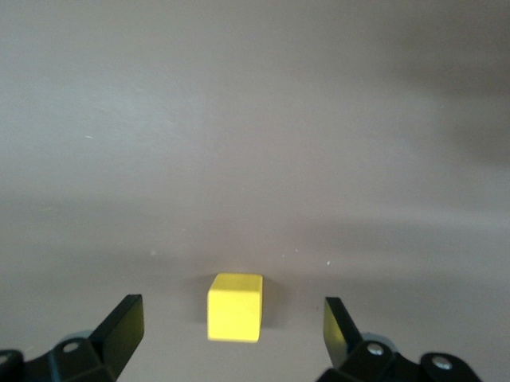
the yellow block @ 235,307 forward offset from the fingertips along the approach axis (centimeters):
11.9
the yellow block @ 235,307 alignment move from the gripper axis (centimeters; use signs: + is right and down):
-0.8, 6.3
